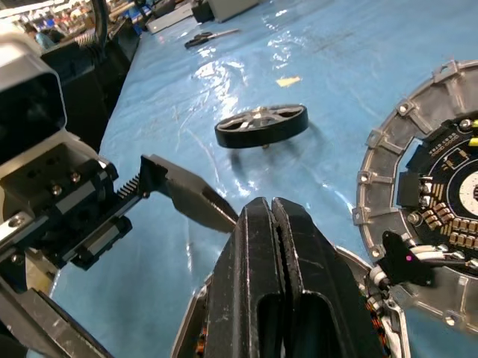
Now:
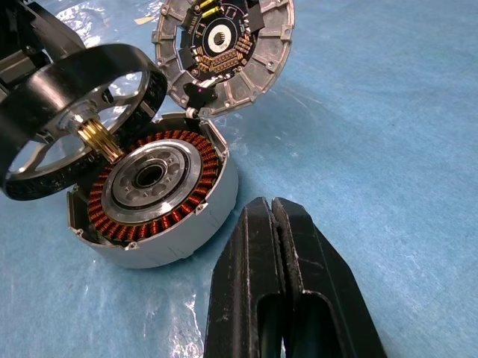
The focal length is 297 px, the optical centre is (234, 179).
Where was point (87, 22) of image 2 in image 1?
[226, 80]
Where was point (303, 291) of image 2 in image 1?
on the gripper
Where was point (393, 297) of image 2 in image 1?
out of view
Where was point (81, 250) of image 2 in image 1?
out of view
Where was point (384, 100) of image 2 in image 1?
out of view
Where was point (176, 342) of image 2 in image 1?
out of view
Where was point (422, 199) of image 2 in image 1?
out of view
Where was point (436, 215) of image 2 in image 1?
out of view
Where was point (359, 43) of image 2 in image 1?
out of view
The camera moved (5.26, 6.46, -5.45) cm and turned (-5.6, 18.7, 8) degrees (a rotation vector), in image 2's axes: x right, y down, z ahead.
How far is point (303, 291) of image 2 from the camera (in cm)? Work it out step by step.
Match in image 1: it moves with the camera, so can't triangulate
Estimated depth ≈ 5.9 cm
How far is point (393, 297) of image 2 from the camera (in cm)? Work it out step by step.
Match in image 1: out of view, so can't triangulate
Estimated depth ≈ 12.6 cm
